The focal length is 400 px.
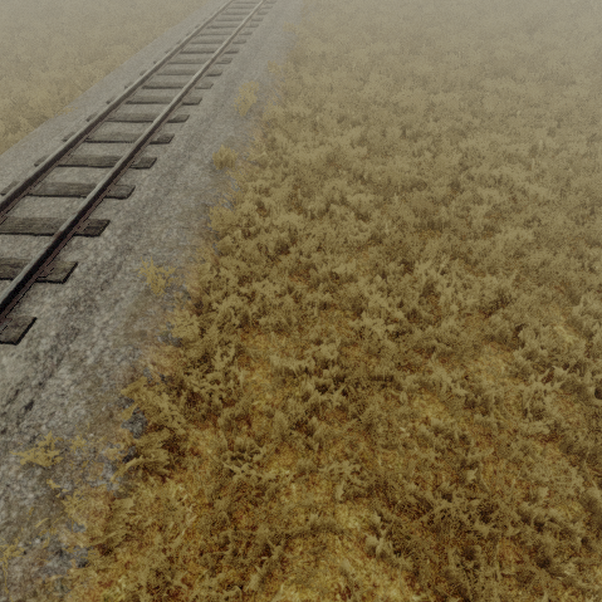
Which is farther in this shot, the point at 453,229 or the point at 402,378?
the point at 453,229

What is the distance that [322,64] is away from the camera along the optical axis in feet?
44.0

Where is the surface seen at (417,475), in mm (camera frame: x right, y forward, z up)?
(1326, 4644, -1950)

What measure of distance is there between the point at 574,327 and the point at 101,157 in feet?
30.5

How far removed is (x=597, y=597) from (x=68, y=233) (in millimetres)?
8064

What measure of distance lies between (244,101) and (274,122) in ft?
4.75

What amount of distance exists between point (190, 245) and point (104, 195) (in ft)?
6.99

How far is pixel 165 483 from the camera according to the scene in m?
4.72

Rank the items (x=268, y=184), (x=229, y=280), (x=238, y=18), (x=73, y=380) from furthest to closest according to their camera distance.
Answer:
(x=238, y=18) > (x=268, y=184) > (x=229, y=280) > (x=73, y=380)

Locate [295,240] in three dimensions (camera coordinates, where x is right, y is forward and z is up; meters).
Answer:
(-0.08, 7.48, 1.15)

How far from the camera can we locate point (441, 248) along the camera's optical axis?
6.53 meters

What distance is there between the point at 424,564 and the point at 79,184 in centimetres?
813

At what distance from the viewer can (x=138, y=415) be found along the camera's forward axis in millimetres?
4965

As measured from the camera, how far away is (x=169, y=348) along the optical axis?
5.61m

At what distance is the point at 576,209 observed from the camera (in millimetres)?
7059

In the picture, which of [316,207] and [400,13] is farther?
[400,13]

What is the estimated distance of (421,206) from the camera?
7.17m

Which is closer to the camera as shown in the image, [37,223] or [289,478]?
[289,478]

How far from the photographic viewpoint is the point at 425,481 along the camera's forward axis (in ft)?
15.1

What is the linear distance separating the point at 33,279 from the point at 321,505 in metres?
5.04

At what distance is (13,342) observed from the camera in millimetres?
5252

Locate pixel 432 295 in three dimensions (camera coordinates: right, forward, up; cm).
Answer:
(213, 640, 10)

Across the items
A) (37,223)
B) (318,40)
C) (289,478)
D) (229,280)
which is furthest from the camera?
(318,40)
